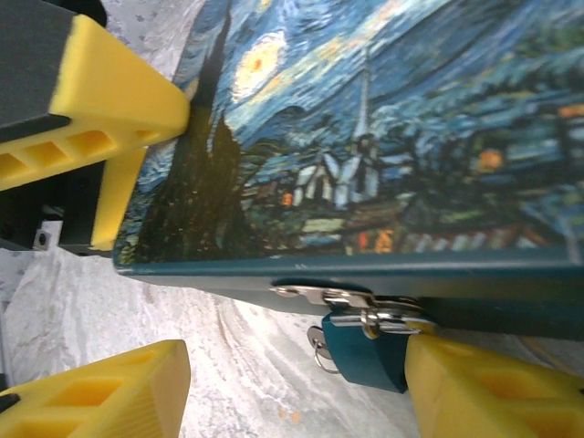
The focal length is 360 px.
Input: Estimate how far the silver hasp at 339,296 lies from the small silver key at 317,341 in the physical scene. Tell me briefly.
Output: Approximately 0.068 metres.
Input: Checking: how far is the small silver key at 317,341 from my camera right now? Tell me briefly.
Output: I'd estimate 0.136 metres.
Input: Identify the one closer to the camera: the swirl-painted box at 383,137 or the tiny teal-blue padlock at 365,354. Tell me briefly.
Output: The swirl-painted box is nearer.
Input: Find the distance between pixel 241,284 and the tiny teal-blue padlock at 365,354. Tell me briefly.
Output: roughly 0.041 metres
